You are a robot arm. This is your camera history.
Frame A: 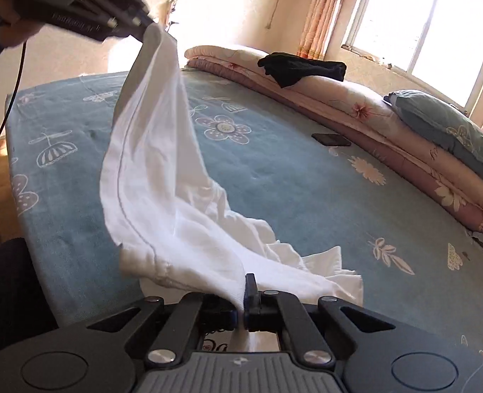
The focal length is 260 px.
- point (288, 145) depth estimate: 30 inches
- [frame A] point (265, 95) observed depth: 46 inches
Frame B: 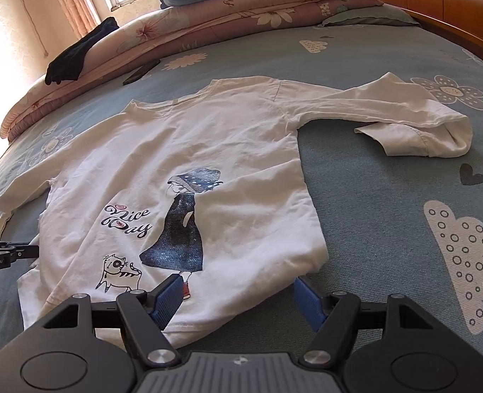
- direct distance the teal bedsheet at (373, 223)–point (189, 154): 10 inches
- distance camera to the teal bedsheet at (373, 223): 9 inches
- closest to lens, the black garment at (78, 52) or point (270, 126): point (270, 126)
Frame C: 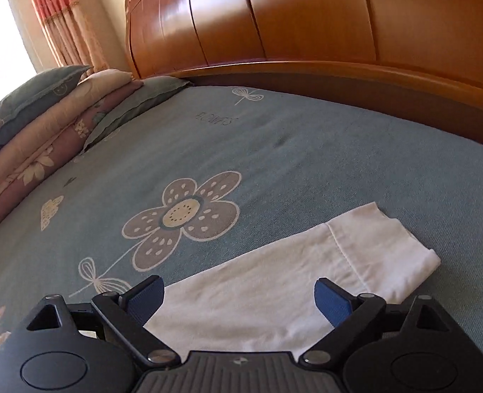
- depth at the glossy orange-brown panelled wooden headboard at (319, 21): 13 inches
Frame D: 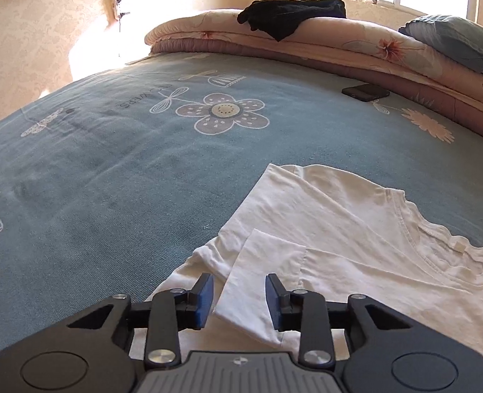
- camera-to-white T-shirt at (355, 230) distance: 9 inches
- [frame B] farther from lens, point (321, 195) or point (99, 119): point (99, 119)
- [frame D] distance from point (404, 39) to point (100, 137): 32 inches
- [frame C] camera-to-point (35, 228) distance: 17 inches
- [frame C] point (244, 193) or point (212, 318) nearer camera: point (212, 318)
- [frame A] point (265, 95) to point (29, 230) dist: 43 inches
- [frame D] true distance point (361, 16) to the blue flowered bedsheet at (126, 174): 92 inches
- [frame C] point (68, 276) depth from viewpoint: 11 inches
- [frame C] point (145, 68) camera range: 45 inches
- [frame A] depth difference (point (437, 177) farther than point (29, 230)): 19 inches
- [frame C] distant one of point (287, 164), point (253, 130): point (253, 130)
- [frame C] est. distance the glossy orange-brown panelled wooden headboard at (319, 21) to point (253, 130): 9 inches
